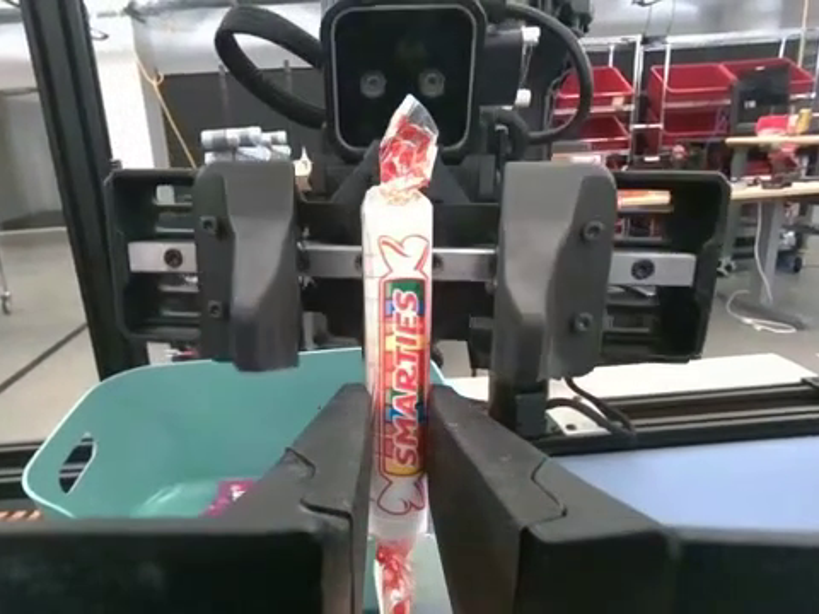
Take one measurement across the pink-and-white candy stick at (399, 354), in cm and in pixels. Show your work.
Real span ≈ 1.2 cm
Opposite edges: (364, 353), (428, 355)
Apparent span = √((428 - 364)² + (355 - 353)²) = 64 px
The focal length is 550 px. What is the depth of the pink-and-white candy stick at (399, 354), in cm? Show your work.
Distance from the camera = focal length · real span / apparent span = 550 · 1.2 / 64 = 10.3 cm
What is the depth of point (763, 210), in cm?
303.6
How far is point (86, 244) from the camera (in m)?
0.44
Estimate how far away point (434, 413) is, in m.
0.09
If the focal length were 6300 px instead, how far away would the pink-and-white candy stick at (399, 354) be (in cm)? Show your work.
Distance from the camera = focal length · real span / apparent span = 6300 · 1.2 / 64 = 118.1 cm
